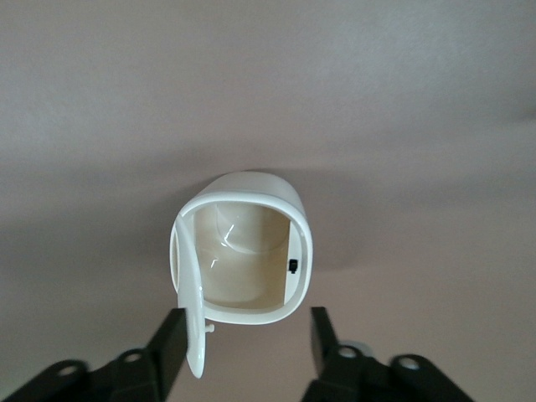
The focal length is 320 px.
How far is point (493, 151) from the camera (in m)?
0.38
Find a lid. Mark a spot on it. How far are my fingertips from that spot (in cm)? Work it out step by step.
Where the fingertips would meet: at (251, 312), depth ≈ 15.5 cm
Lid: at (182, 257), depth ≈ 27.5 cm
Forward = object depth - fingertip depth = 27.5 - 15.5 = 12.0 cm
Right of the fingertips ≈ -6.6 cm
Down from the fingertips ≈ -0.6 cm
Straight-line distance = √(forward² + right² + down²) = √(12.0² + (-6.6)² + (-0.6)²) = 13.7 cm
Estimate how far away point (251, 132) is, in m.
0.39
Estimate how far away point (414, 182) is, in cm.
39.9
